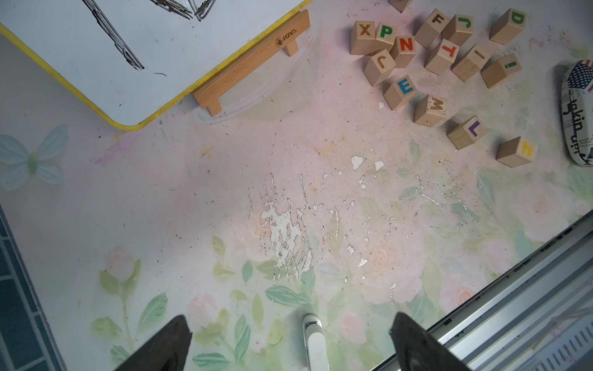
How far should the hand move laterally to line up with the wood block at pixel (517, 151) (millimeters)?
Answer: Right 338 mm
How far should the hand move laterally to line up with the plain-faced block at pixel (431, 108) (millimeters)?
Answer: Right 209 mm
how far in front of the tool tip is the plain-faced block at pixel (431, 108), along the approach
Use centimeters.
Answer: 26.7 cm
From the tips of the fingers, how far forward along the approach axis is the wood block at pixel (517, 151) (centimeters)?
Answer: 24.1 cm
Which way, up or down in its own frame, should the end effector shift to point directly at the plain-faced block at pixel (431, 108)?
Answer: Up
